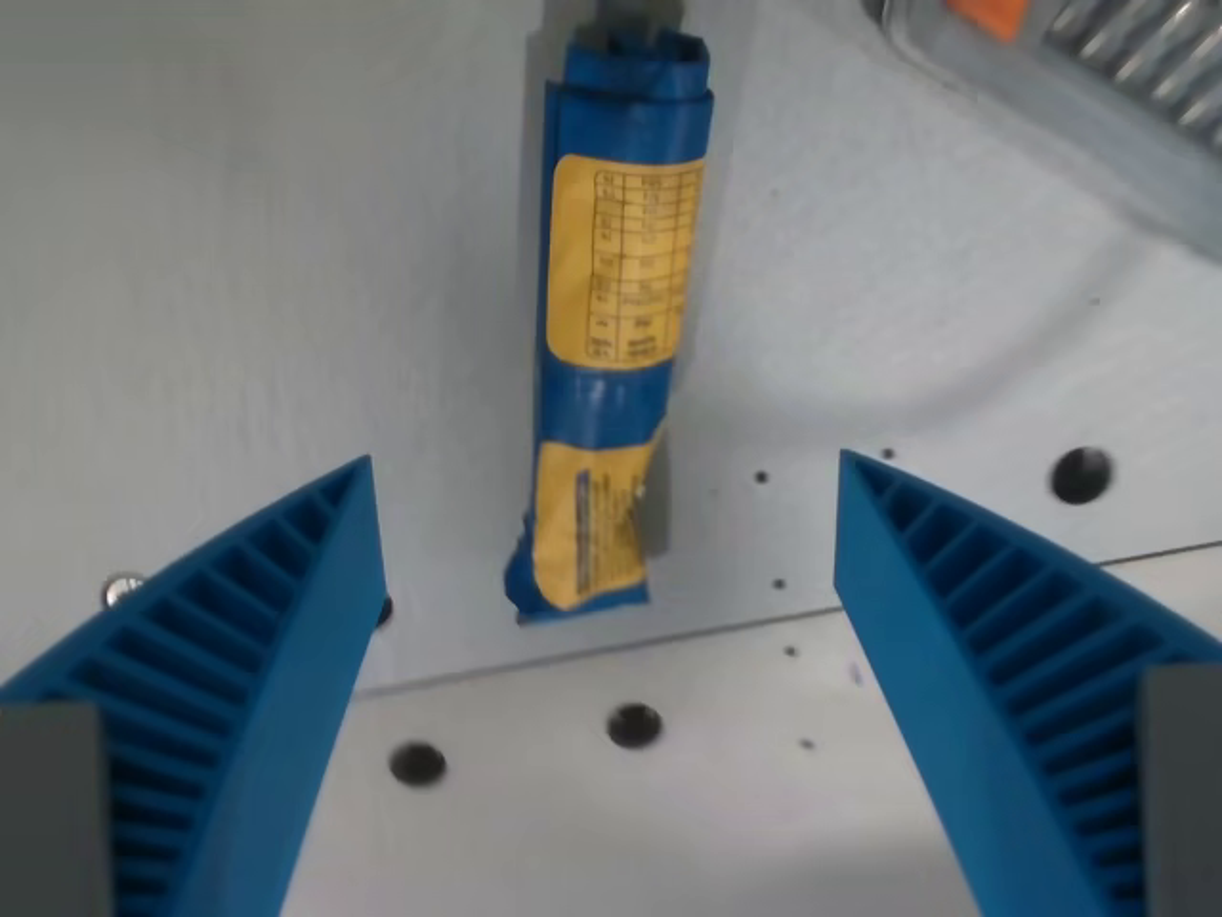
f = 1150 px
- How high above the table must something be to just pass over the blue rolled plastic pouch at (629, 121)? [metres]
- 0.035 m
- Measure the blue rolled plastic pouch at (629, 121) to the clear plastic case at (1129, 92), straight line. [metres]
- 0.120 m
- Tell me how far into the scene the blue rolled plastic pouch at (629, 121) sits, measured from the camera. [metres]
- 0.249 m
